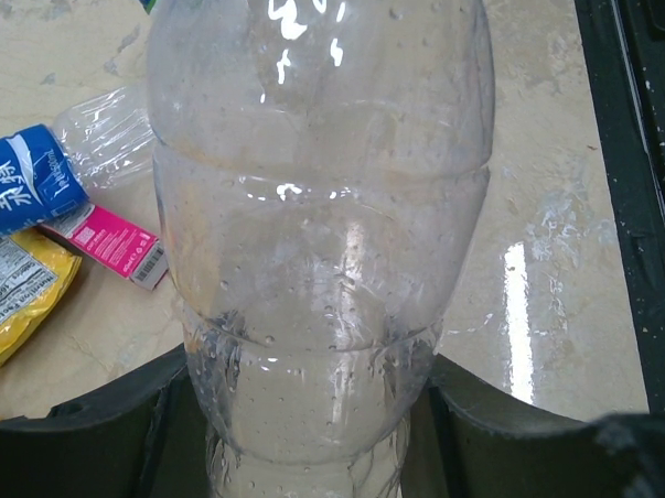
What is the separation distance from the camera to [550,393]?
0.847ft

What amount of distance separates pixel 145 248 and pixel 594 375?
31.1 centimetres

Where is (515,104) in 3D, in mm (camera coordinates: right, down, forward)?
(149, -118, 349)

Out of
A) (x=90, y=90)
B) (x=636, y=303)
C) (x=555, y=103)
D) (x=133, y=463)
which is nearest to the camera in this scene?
(x=133, y=463)

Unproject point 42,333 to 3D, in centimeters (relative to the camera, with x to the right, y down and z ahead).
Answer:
(-22.6, 6.6, 33.2)

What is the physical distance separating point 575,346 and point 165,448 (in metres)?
0.263

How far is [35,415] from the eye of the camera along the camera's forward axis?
1.002 ft

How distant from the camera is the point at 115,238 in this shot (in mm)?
318

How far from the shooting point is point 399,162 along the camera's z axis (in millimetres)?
310

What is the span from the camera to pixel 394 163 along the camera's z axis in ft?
1.013

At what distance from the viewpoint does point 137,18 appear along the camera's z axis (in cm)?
47.3

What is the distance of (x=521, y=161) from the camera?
1.072ft

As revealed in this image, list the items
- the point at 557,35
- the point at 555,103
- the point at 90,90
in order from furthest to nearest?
the point at 90,90 > the point at 557,35 > the point at 555,103

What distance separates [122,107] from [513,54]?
33.0 centimetres

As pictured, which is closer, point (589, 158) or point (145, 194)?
point (589, 158)

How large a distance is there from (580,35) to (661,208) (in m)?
0.173

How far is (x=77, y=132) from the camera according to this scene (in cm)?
33.1

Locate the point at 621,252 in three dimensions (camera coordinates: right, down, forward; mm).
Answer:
(195, 3, 286)

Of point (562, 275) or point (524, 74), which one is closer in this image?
point (562, 275)

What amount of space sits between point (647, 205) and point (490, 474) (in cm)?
31.4

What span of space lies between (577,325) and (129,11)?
538mm

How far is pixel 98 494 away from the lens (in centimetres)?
6.3

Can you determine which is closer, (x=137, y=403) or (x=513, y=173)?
(x=137, y=403)
